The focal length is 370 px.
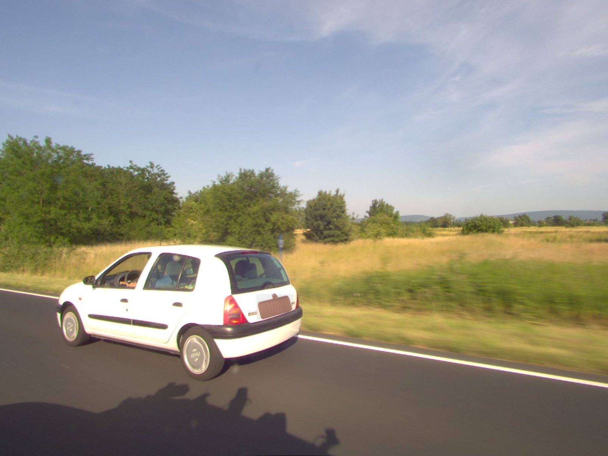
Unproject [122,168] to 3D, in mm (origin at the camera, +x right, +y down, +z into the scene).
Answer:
(-27555, -8598, 55614)

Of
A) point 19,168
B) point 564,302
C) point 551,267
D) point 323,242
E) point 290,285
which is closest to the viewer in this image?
point 290,285

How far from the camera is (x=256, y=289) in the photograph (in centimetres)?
368

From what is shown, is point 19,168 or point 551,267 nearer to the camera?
point 551,267

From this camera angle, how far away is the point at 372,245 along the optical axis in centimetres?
3545

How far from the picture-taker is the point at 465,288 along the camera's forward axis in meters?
9.90

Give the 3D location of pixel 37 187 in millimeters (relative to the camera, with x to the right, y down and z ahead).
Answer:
(-19902, -2891, 27137)

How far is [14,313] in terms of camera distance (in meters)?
7.28

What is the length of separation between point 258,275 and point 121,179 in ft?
179

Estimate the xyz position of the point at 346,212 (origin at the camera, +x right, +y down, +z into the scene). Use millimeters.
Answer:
(5059, -1799, 44991)

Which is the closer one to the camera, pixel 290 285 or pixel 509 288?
pixel 290 285

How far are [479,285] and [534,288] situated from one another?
3.82 feet

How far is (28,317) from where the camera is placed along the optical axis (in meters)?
6.86

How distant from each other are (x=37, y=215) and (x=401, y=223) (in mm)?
54324

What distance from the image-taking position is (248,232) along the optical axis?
93.1 ft

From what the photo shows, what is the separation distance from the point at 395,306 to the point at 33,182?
2877 cm

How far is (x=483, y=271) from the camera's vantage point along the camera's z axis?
11.3m

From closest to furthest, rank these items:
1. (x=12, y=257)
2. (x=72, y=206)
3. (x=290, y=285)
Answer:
(x=290, y=285) → (x=12, y=257) → (x=72, y=206)

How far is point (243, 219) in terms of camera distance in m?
28.8

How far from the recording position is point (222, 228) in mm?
27526

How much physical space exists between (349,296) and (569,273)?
5.97 m

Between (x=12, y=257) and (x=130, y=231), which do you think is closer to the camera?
(x=12, y=257)

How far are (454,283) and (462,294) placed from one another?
0.57 metres
